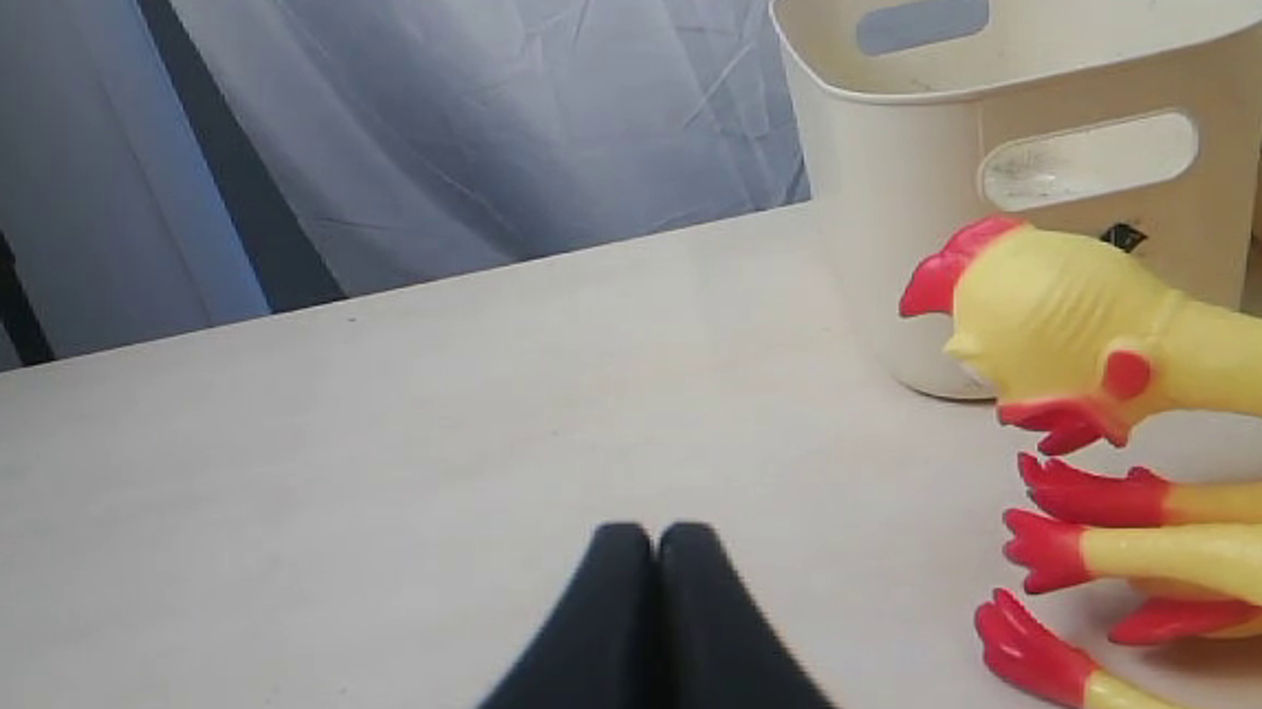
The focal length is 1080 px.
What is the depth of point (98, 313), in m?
1.094
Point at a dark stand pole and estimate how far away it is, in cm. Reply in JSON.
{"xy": [20, 326], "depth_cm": 80.0}
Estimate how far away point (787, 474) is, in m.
0.454
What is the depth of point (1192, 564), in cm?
28.8
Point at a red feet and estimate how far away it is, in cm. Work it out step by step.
Location: (1025, 655)
Endpoints: (1011, 683), (1050, 632)
Size in pixels = √((1050 - 1011)² + (683 - 632)²) = 64 px
Real size ≈ 2.0 cm
Depth = focal length · real size / size in pixels = 1080 · 2.0 / 64 = 33.8 cm
